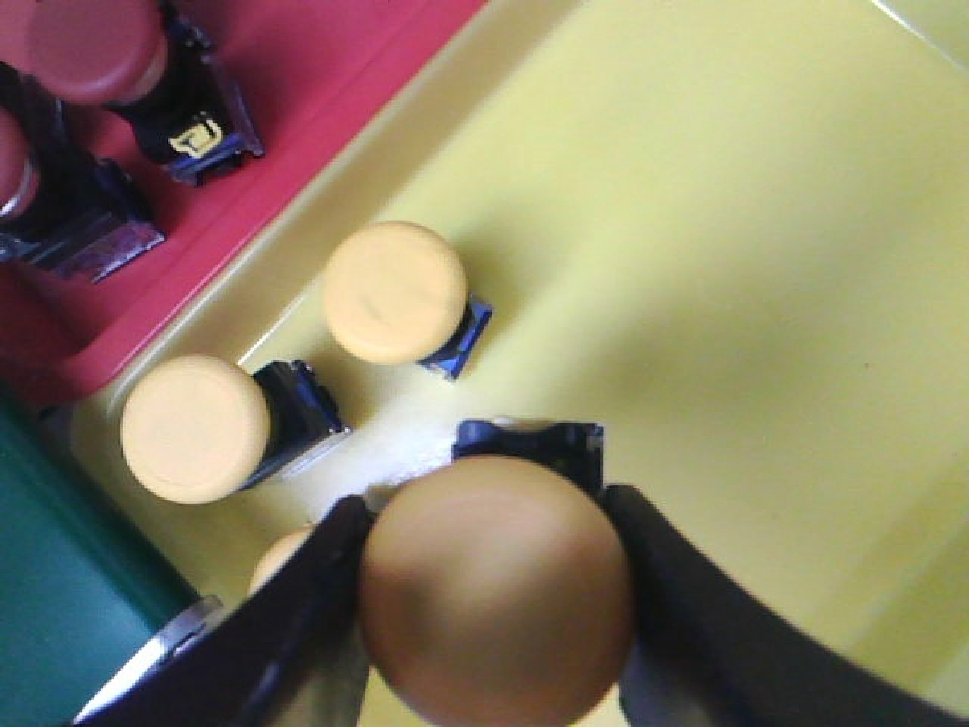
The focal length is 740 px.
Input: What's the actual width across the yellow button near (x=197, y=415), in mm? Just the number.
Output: 38
